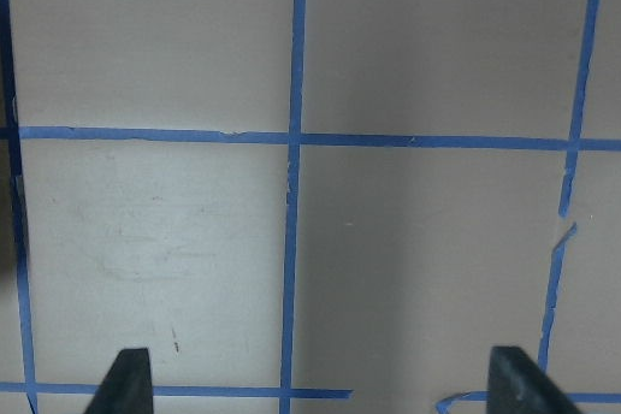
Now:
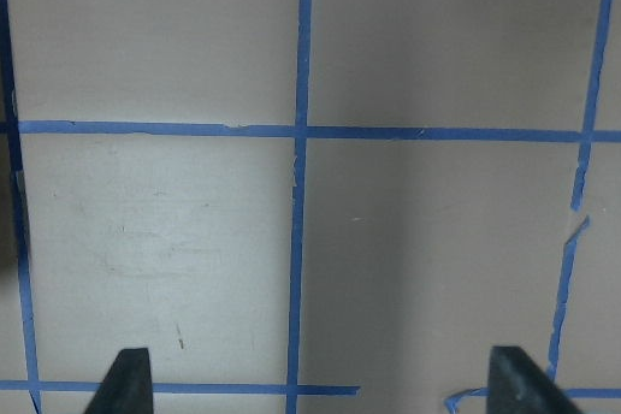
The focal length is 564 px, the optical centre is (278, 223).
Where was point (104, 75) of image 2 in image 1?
[102, 82]
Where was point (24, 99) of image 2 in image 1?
[25, 105]
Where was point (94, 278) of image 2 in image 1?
[91, 281]
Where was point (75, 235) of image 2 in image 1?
[73, 239]
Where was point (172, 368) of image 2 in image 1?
[167, 371]
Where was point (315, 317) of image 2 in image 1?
[309, 320]
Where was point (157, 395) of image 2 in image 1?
[154, 396]
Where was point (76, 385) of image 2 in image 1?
[73, 388]
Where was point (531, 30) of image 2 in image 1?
[519, 41]
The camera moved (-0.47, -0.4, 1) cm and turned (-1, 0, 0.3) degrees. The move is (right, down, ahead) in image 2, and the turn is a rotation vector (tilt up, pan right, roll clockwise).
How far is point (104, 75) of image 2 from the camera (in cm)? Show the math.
In image 1: (102, 82)
Lens distortion: small
Without the rotation = (102, 82) rotated by (1, 0, -0.3) degrees = (100, 72)
Disparity in x = 100 - 104 = -4 px, too small to triangulate
Estimated depth: about 45.3 cm
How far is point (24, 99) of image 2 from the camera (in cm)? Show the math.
In image 1: (25, 105)
Lens distortion: small
Without the rotation = (25, 105) rotated by (1, 0, -0.3) degrees = (23, 96)
Disparity in y = 96 - 99 = -3 px, too small to triangulate
Estimated depth: about 45.7 cm
